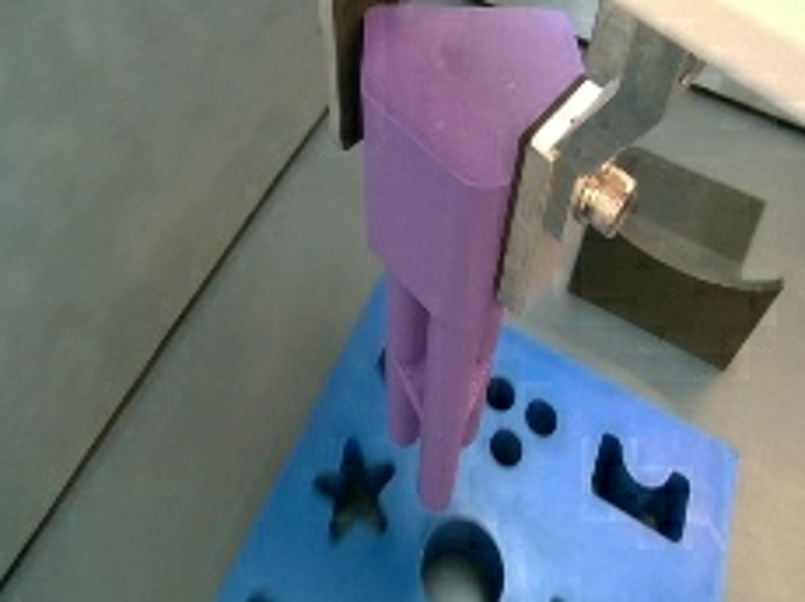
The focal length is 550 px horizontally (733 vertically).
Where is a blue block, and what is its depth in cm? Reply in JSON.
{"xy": [593, 523], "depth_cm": 29.1}
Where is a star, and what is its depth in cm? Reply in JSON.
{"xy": [355, 488], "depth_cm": 34.0}
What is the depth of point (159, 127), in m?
0.40
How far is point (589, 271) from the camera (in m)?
0.40
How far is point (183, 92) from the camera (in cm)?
41.5
